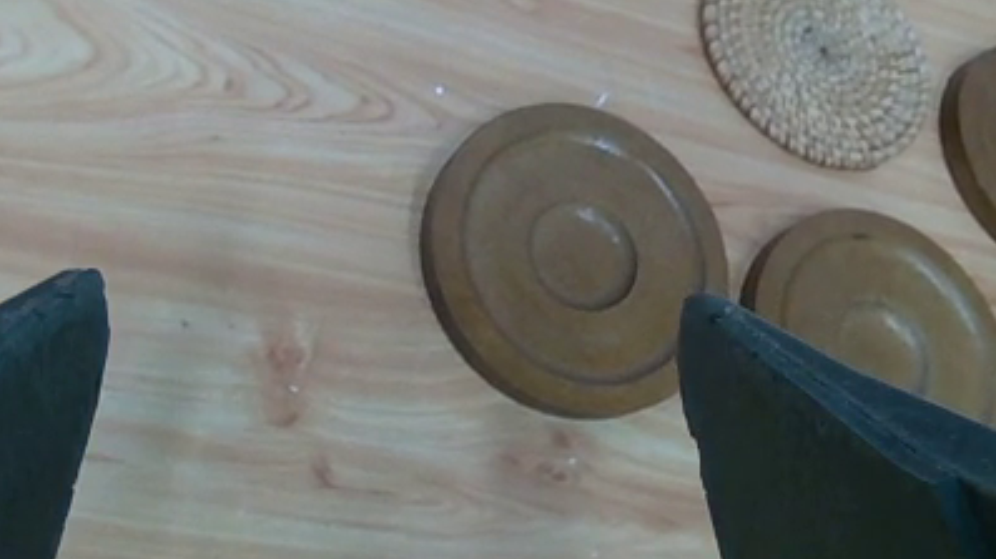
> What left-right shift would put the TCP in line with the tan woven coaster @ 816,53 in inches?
6.7 inches right.
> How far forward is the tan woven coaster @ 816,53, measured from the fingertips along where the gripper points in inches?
About 8.9 inches.
